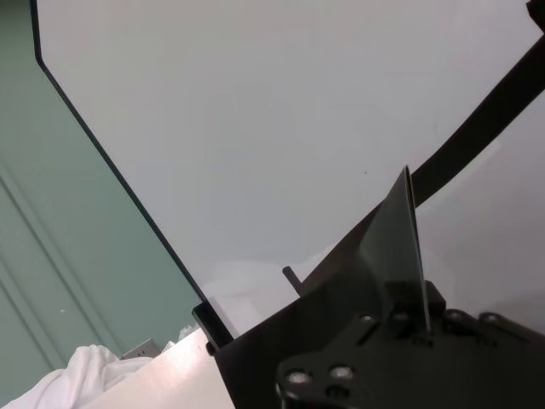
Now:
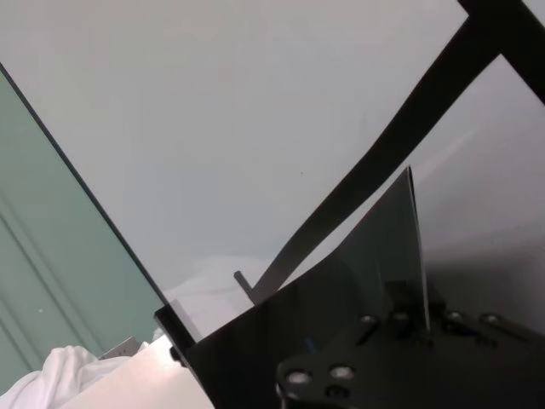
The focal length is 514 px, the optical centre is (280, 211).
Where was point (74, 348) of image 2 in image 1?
[98, 347]
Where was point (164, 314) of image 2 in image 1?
[202, 311]
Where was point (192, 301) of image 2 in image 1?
[233, 297]
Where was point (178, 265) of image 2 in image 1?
[221, 262]
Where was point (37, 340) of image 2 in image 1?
[58, 340]
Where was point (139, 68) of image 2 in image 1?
[203, 74]
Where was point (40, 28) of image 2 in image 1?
[100, 36]
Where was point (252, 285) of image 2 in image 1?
[301, 280]
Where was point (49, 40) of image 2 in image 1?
[108, 47]
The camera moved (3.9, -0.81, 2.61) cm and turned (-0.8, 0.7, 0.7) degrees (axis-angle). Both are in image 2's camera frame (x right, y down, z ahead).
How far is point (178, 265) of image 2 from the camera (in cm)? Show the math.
In image 1: (221, 262)
Lens distortion: small
Corrected for the turn = (221, 262) rotated by (0.8, -0.7, -0.7) degrees = (215, 256)
Shift in x = 215 - 178 = 37 px
Pixels from centre = 215 - 280 = -65 px
Depth = (focal length * move right - pixels from centre * move ahead) / shift = (514 * 3.9 - (-65) * 2.61) / 37 = (2004.6 - (-169.65)) / 37 = 2174.25 / 37 = 58.8 cm
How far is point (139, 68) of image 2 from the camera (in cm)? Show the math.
In image 1: (203, 74)
Lens distortion: small
Corrected for the turn = (203, 74) rotated by (0.8, -0.7, -0.7) degrees = (195, 67)
Shift in x = 195 - 139 = 56 px
Pixels from centre = 195 - 280 = -85 px
Depth = (focal length * move right - pixels from centre * move ahead) / shift = (514 * 3.9 - (-85) * 2.61) / 56 = (2004.6 - (-221.85)) / 56 = 2226.45 / 56 = 39.8 cm
